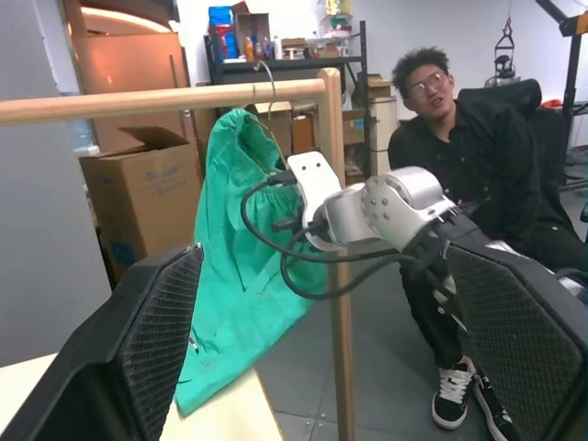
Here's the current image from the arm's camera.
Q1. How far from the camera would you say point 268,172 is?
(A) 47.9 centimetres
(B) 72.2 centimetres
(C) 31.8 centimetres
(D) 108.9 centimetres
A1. (A) 47.9 centimetres

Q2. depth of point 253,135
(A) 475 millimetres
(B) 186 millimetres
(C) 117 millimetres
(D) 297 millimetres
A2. (A) 475 millimetres

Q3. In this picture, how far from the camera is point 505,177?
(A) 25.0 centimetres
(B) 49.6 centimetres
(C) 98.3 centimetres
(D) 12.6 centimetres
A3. (C) 98.3 centimetres

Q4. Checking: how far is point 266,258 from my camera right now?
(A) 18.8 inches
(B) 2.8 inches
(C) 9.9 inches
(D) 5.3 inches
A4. (A) 18.8 inches

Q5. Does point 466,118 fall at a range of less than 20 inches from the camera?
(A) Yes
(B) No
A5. (B) No

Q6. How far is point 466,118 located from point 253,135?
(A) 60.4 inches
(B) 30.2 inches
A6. (B) 30.2 inches

